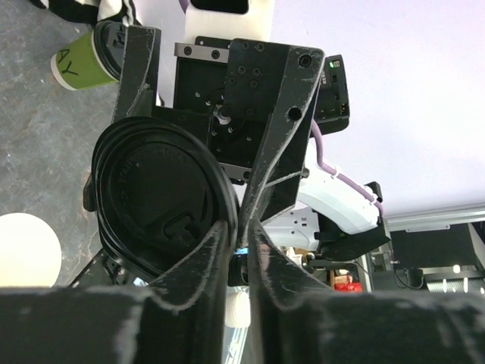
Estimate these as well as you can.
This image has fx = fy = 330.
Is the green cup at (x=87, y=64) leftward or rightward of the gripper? The side of the gripper that the green cup at (x=87, y=64) is on is the left.
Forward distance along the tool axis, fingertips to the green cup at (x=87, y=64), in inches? The forward offset of the green cup at (x=87, y=64) from the gripper's fingertips along the gripper's pointing direction is 14.0 in.
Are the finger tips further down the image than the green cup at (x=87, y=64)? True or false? True.
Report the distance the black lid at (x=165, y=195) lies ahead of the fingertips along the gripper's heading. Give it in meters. The forward offset of the black lid at (x=165, y=195) from the gripper's fingertips along the gripper's pointing direction is 0.019 m.
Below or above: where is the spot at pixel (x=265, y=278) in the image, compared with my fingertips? In the image, the spot at pixel (x=265, y=278) is below the fingertips.
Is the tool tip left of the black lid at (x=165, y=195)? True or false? false
